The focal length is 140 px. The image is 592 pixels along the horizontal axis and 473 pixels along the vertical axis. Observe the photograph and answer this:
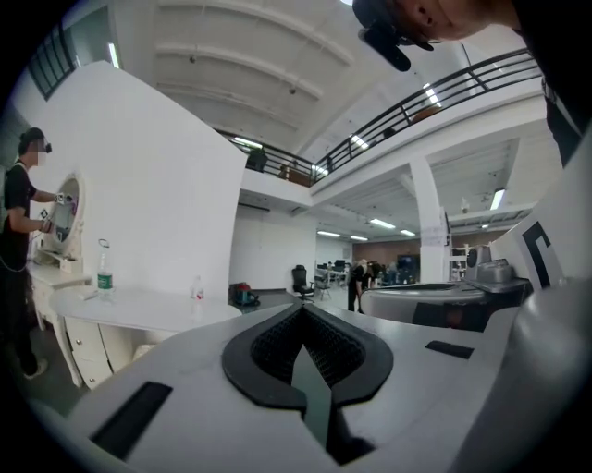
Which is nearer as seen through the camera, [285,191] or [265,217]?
[285,191]

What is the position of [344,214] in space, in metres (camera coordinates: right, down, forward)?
(1.283, -0.599, 3.931)

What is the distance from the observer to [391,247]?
17.672 ft

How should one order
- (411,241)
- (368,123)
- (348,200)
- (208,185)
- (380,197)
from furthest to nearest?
(411,241) > (348,200) > (380,197) > (368,123) > (208,185)

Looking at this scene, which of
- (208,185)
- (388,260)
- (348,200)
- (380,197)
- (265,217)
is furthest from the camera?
(388,260)

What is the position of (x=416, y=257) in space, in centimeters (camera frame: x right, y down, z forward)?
(449.2, 84.7, 447.2)

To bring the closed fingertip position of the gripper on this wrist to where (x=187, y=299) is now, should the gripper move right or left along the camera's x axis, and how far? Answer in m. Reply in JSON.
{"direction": "left", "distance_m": 0.776}

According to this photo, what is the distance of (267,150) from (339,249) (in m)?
4.636

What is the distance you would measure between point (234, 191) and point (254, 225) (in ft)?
9.264

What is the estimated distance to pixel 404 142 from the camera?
4.701 ft

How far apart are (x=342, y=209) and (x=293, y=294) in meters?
2.948

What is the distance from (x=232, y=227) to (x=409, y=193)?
3.460 metres

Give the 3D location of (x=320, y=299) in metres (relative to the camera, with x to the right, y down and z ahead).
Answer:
(0.632, 2.010, 4.115)

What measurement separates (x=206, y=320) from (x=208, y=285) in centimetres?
42.8

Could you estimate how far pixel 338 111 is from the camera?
2.939 m

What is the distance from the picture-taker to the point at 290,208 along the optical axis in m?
4.248

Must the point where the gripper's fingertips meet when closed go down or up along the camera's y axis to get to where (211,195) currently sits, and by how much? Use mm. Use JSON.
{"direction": "up", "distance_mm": 383}

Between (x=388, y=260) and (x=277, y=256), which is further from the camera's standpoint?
(x=388, y=260)

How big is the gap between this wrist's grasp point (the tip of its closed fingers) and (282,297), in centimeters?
387.2

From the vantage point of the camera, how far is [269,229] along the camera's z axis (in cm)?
405.5

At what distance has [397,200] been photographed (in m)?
2.971

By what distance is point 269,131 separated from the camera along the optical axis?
470.3cm

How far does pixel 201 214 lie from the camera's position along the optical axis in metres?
0.963

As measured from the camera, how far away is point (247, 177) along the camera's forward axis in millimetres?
2674

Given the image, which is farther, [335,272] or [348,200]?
[335,272]

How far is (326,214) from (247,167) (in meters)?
2.617

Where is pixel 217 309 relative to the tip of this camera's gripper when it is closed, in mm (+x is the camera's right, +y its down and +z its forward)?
(-518, 405, 628)
